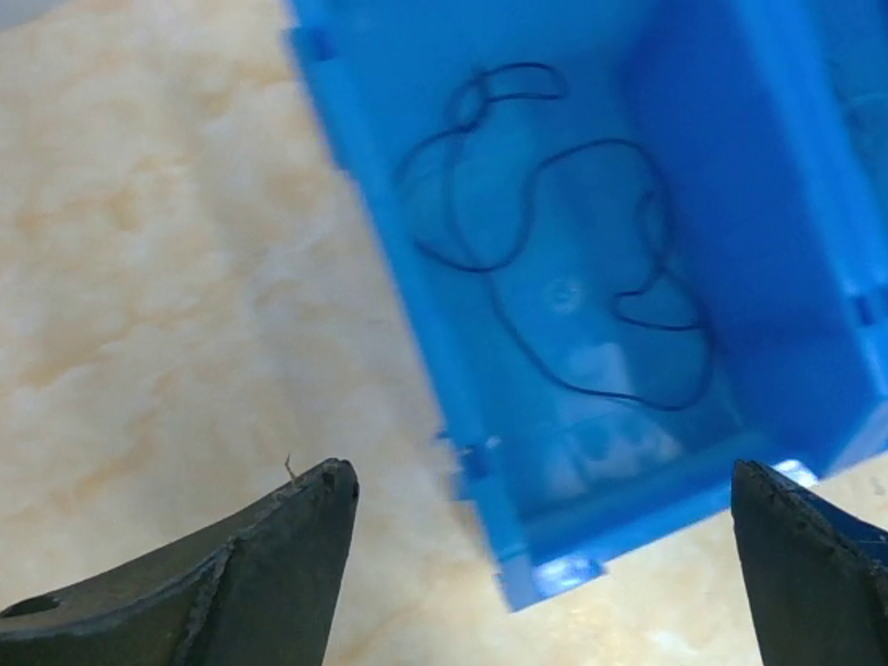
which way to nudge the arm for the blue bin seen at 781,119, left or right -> Relative to the end effector, the blue bin seen at 781,119 falls on the right.
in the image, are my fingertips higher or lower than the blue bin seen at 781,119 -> The fingertips are lower in the image.
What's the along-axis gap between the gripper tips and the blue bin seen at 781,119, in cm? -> In the gripper's forward direction, the gap from the tips to the blue bin seen at 781,119 measures 13.7 cm.
